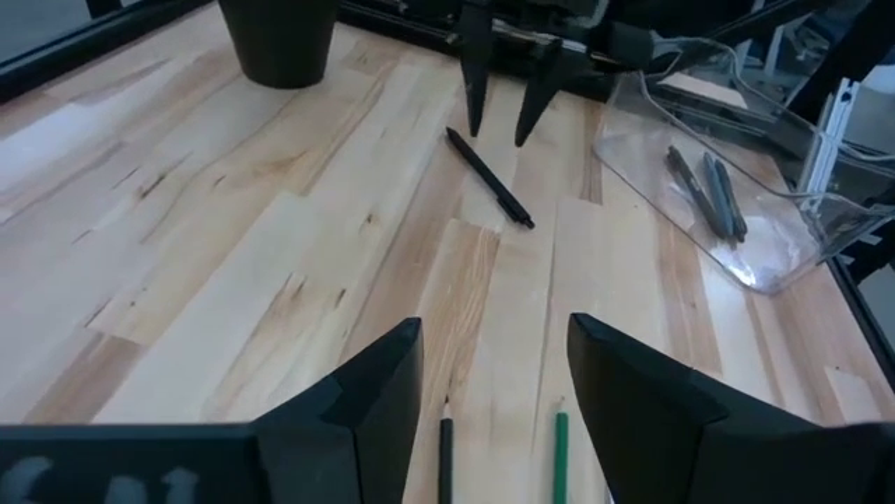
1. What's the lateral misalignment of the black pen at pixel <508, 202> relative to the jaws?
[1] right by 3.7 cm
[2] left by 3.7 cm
1
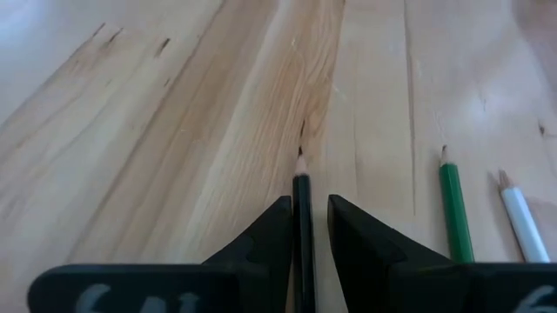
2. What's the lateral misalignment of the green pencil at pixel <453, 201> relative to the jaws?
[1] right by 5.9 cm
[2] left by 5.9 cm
1
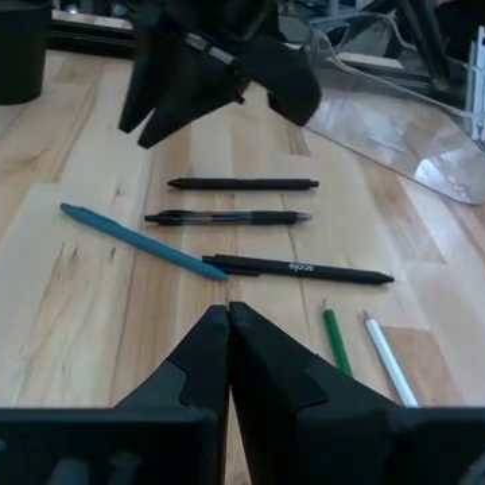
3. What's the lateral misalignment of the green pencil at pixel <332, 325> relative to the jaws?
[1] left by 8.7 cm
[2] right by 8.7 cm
2
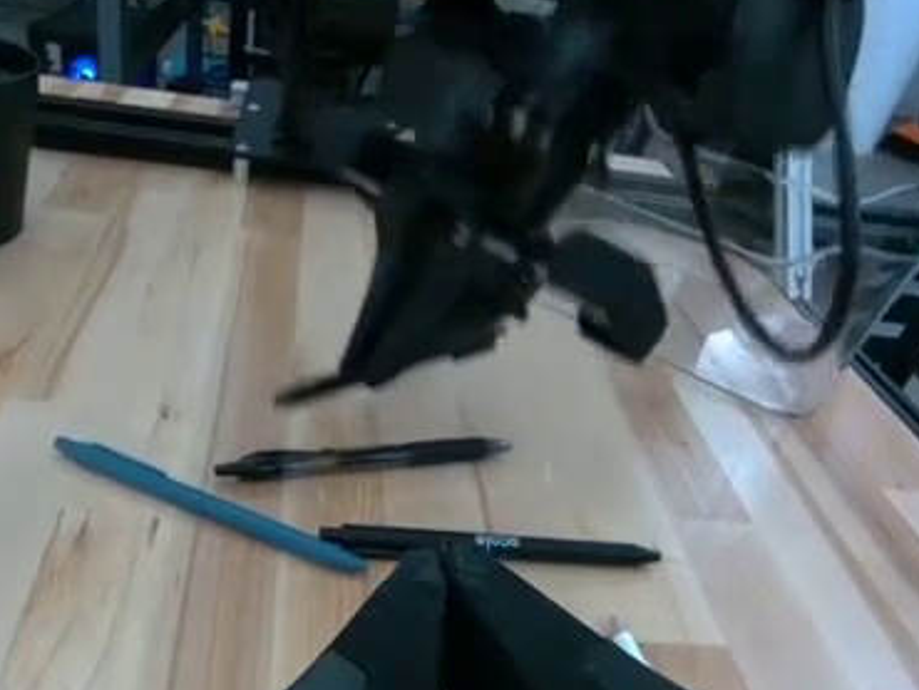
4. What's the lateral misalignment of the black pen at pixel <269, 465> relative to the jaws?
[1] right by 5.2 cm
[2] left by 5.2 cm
2
